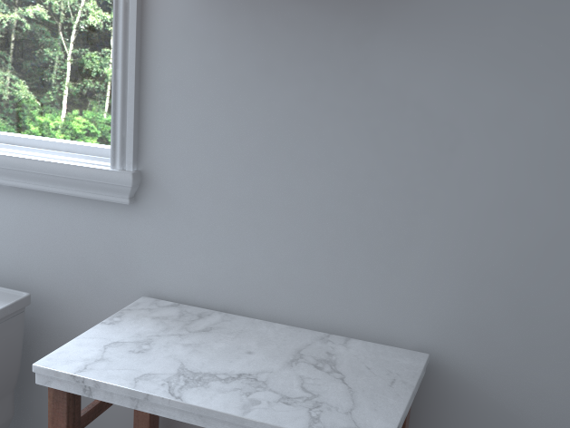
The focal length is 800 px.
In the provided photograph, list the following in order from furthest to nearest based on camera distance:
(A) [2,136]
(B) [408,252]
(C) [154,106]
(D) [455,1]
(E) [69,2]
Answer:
(E) [69,2] > (A) [2,136] > (C) [154,106] > (B) [408,252] > (D) [455,1]

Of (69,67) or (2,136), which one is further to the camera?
(69,67)

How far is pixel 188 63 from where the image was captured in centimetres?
214

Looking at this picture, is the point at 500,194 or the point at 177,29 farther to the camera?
the point at 177,29

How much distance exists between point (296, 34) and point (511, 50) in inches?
20.3

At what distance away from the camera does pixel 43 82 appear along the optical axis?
13.8 metres

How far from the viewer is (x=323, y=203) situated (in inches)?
82.6

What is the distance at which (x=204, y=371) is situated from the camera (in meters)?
1.86

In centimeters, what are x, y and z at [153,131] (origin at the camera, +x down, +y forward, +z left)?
(-23, 221, 36)

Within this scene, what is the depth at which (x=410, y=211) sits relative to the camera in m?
2.03

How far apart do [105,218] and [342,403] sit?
95cm

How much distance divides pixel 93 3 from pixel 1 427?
12421 millimetres

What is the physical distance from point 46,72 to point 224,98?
12492 mm

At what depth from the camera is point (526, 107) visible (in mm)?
1891

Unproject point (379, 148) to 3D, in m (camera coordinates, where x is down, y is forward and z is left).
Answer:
(-0.16, 2.02, -0.23)

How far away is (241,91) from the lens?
82.9 inches

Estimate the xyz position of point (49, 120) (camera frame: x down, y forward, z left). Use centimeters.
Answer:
(-164, 1384, 412)

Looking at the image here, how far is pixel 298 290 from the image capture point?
85.4 inches

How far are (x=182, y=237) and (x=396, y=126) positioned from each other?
2.22 ft

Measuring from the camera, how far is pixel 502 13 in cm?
187

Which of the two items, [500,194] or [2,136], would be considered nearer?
[500,194]

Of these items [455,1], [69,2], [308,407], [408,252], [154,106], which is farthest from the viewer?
[69,2]

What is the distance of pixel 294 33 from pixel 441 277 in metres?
0.72
